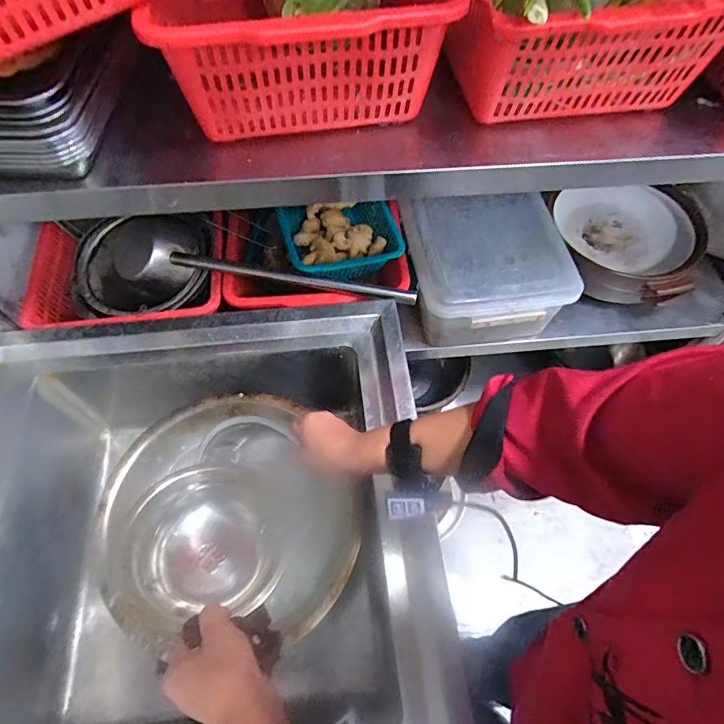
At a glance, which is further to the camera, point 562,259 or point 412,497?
point 562,259

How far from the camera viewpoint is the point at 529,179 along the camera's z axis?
2.005 ft

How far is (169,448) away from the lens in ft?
2.511

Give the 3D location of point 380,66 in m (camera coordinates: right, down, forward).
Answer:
(0.020, -0.331, 0.521)

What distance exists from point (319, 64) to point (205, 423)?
559mm

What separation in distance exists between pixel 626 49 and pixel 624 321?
62.4 centimetres

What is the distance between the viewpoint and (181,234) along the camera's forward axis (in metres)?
0.871

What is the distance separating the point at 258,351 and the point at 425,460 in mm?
406

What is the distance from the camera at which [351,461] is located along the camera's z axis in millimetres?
476

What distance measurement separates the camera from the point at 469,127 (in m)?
0.623

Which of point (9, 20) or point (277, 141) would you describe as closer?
point (9, 20)

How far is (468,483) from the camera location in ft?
1.419

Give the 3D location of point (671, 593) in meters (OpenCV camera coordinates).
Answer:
(0.162, 0.121, 0.242)

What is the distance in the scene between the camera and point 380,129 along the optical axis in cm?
61.0

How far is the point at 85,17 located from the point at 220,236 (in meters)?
0.479

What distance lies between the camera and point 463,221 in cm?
90.7

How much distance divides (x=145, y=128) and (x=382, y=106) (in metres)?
0.328

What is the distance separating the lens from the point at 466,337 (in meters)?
0.937

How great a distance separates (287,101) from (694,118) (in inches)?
22.36

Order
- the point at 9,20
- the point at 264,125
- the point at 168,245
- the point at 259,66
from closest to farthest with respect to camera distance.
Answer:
the point at 9,20, the point at 259,66, the point at 264,125, the point at 168,245

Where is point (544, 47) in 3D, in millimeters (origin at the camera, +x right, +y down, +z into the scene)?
(196, -338, 502)

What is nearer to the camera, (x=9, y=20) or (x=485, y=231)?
(x=9, y=20)

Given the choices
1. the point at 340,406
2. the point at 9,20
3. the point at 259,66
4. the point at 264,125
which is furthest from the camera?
the point at 340,406
